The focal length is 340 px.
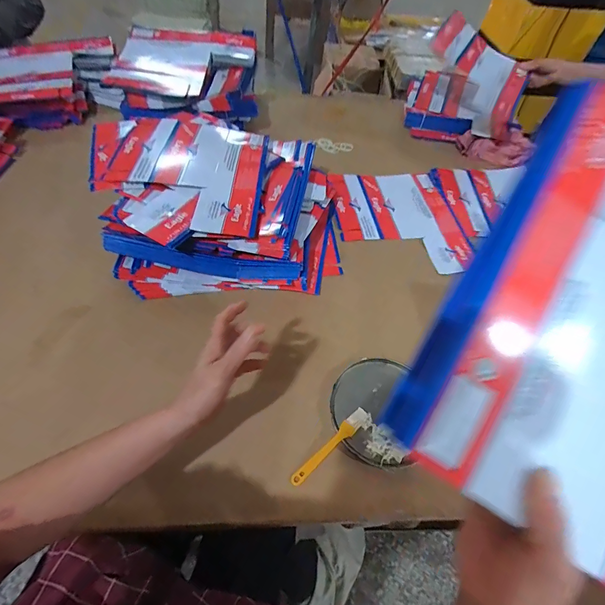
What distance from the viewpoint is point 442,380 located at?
0.761ft

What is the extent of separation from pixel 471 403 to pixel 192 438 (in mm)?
395

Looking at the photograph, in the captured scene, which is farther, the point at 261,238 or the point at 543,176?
the point at 261,238

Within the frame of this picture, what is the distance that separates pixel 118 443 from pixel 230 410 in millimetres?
195

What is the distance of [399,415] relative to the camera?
236 millimetres

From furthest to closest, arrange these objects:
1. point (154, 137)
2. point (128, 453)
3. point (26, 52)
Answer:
point (26, 52) → point (154, 137) → point (128, 453)

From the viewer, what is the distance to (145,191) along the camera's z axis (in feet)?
2.047

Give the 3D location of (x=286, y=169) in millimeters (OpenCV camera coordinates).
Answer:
(-36, -299, 757)

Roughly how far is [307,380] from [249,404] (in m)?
0.100

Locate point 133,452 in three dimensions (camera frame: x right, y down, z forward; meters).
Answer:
(-0.172, 0.153, 0.343)

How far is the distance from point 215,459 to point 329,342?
10.20 inches

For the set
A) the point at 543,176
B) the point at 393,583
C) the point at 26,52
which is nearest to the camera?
the point at 543,176

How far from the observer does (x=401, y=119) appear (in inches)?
40.71

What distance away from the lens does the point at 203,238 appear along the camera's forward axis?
0.581m

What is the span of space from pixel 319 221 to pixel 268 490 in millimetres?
549

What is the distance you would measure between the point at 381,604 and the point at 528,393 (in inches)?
41.76

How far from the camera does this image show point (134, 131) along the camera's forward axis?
0.713 meters

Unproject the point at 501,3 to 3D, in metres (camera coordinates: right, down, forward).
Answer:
(1.053, -1.582, 1.783)

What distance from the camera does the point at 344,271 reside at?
704mm

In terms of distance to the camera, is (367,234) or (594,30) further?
(594,30)

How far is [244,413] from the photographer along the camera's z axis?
20.81 inches

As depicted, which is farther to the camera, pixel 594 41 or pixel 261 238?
pixel 594 41

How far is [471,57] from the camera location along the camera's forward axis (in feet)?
3.111
